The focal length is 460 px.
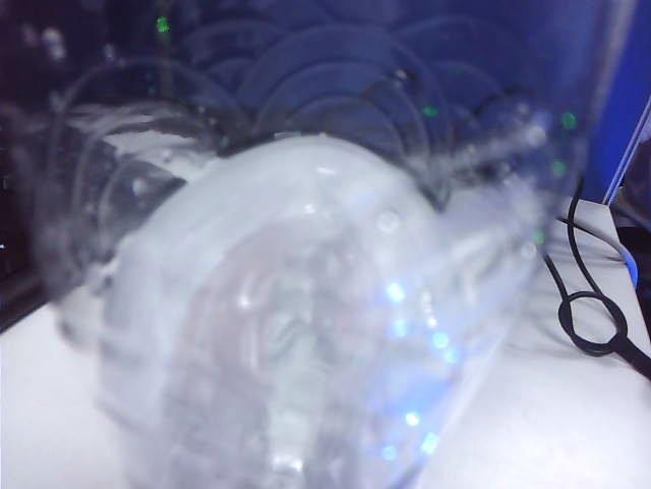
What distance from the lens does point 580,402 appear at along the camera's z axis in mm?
207

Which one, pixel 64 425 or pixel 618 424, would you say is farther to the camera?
pixel 618 424

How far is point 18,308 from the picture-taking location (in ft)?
0.658

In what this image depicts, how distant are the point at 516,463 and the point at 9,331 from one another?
0.212 m

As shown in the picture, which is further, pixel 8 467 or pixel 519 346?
pixel 519 346

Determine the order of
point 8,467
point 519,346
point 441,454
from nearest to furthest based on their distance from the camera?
point 8,467 < point 441,454 < point 519,346

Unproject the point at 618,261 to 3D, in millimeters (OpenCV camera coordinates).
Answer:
(186, 10, 303)

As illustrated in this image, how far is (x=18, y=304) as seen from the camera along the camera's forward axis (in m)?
0.202

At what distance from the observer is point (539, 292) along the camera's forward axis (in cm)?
26.8

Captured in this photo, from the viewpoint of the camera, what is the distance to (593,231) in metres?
0.325

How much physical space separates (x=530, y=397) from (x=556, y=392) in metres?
0.014

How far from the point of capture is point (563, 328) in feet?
0.804

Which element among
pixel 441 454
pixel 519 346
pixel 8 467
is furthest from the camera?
pixel 519 346

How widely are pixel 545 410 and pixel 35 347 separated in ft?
0.708

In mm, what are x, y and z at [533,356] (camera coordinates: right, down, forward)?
(98, 54, 227)

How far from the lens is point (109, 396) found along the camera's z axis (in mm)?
174

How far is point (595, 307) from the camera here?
0.857 ft

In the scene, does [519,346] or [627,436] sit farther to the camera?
[519,346]

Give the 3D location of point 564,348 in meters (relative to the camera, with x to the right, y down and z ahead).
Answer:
(0.116, 0.052, 0.233)

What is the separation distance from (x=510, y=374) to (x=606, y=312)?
8.5 cm

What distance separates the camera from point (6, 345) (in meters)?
0.187

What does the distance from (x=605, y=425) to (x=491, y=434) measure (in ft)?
0.171

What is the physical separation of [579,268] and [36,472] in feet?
0.944
